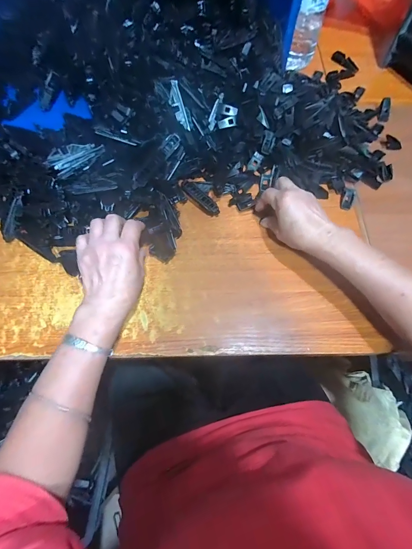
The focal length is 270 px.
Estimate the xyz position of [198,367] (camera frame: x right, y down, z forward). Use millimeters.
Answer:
(-15, 170, 497)

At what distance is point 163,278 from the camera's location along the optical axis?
42.2cm

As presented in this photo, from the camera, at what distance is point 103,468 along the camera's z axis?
0.581 m

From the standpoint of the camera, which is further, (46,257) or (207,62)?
(207,62)

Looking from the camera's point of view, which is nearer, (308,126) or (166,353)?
(166,353)

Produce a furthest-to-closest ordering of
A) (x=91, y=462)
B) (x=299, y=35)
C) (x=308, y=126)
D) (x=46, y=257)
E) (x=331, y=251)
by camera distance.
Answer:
(x=91, y=462) > (x=299, y=35) > (x=308, y=126) > (x=46, y=257) > (x=331, y=251)

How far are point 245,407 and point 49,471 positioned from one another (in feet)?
1.033

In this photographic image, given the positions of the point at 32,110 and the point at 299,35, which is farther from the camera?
the point at 299,35

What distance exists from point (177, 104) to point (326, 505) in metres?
0.539

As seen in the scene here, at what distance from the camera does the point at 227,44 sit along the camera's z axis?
19.08 inches

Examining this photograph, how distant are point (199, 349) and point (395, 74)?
0.721 meters

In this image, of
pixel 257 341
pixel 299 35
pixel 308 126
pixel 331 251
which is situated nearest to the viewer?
pixel 331 251

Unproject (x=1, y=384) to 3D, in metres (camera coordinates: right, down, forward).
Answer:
(-0.589, 0.316, 0.786)

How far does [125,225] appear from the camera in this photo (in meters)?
0.362

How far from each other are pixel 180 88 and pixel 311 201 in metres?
0.297

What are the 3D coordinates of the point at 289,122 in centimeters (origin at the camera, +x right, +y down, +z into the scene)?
(14.9, -27.2, 48.9)

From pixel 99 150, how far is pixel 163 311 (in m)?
0.272

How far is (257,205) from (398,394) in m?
0.748

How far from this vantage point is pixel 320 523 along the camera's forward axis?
20.9cm

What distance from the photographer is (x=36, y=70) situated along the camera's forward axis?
52.3cm

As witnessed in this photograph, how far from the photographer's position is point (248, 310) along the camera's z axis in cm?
40.2

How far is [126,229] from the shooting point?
0.358 m

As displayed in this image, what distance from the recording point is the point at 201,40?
0.485 metres
